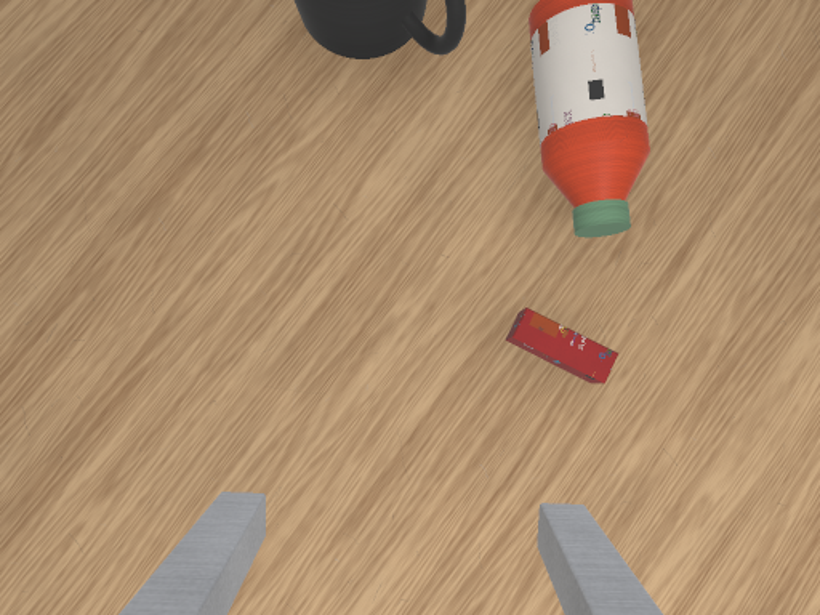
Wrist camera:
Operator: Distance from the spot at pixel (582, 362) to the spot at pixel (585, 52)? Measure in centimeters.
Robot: 16.6
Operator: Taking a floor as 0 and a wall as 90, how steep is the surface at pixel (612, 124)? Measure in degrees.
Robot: 1
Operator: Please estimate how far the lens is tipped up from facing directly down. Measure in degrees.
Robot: 8
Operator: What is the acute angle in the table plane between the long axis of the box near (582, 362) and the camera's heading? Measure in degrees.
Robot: 68
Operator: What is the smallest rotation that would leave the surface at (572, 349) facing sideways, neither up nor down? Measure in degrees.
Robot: 90
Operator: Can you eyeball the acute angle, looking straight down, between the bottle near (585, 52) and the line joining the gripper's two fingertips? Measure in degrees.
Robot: 85
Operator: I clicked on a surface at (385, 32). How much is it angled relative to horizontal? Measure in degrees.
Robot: 86
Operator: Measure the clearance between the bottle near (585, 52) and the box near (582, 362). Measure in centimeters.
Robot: 4.9
